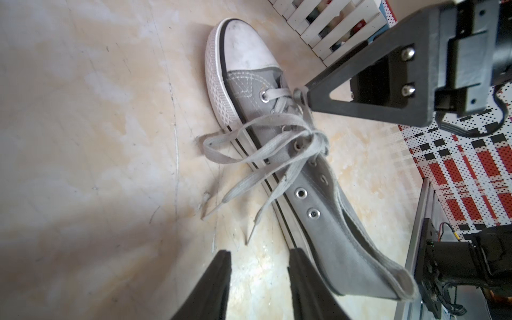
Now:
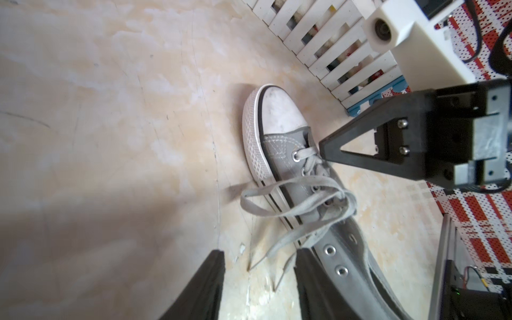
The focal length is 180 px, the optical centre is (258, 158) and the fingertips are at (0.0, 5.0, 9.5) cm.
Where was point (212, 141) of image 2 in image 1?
[168, 82]
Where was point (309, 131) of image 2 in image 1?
[281, 74]
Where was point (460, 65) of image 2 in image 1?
out of view
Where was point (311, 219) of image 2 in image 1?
[279, 160]
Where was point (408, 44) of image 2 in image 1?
out of view
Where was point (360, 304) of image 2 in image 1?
[332, 246]
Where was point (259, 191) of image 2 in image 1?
[225, 138]
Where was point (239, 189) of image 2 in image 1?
[202, 136]
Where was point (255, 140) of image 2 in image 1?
[217, 78]
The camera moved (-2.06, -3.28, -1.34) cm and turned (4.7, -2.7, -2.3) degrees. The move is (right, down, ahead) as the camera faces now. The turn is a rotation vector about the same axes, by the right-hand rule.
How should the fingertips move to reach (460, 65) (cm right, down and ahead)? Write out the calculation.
Same point in image 1: out of view, so can't triangulate
Estimated depth ≈ 13.0 cm
Right of the camera ≈ 14.7 cm
Down from the camera ≈ -6.3 cm
Offset = (right, down, depth) - fingertips = (14.7, -6.3, 13.0) - (0.0, 5.0, 9.5) = (14.7, -11.3, 3.5) cm
Would the fingertips close on that exact spot? no
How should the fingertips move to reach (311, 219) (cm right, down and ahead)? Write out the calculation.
Same point in image 1: (279, 160)
Lens distortion: small, but non-square pixels can throw off triangulation
Estimated depth ≈ 15.0 cm
Right of the camera ≈ 4.4 cm
Down from the camera ≈ 4.8 cm
Offset = (right, down, depth) - fingertips = (4.4, 4.8, 15.0) - (0.0, 5.0, 9.5) = (4.4, -0.2, 5.5) cm
Would the fingertips close on that exact spot? no
